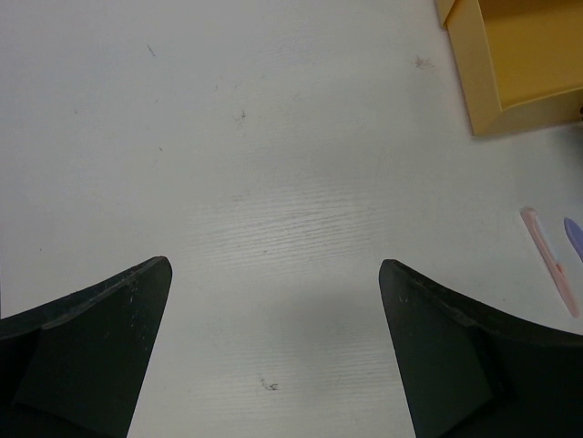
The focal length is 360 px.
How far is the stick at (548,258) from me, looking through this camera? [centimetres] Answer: About 32.8 cm
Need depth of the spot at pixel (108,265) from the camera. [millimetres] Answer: About 370 mm
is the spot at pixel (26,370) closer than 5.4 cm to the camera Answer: No
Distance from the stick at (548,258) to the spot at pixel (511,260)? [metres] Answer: About 0.033 m
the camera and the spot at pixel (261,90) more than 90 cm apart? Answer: No
